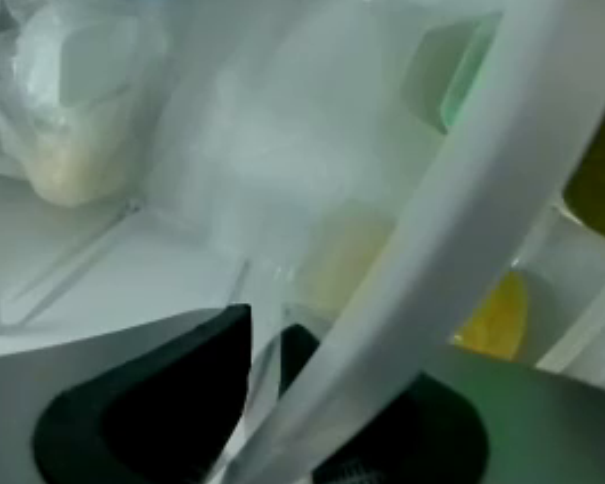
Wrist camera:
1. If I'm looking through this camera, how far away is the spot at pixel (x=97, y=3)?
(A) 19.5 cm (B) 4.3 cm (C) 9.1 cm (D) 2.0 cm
(A) 19.5 cm
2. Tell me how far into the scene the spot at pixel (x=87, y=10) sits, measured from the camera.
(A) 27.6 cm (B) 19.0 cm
(B) 19.0 cm
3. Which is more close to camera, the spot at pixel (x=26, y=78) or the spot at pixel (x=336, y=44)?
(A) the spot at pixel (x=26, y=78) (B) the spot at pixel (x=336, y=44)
(A) the spot at pixel (x=26, y=78)
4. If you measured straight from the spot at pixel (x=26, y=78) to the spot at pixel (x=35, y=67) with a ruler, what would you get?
1.3 cm
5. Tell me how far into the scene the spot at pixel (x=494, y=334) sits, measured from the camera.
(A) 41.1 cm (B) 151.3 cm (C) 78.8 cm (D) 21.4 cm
(D) 21.4 cm
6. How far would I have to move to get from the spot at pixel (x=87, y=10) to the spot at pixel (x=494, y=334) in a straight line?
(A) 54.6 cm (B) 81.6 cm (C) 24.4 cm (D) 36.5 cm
(D) 36.5 cm
